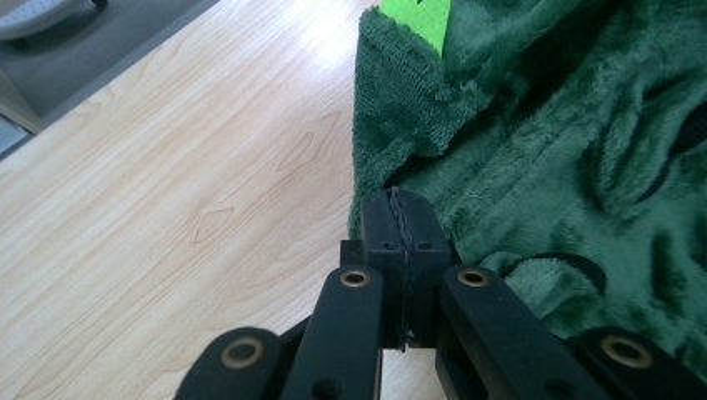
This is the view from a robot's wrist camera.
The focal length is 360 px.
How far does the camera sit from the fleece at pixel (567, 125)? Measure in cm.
roughly 13.5 cm
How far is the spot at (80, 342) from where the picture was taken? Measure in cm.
roughly 21.2 cm
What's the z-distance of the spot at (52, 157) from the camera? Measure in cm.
roughly 28.4 cm
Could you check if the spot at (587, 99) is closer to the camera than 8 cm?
no
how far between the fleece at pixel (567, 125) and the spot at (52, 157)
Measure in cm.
roughly 35.2 cm
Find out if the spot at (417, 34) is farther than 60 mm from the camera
yes
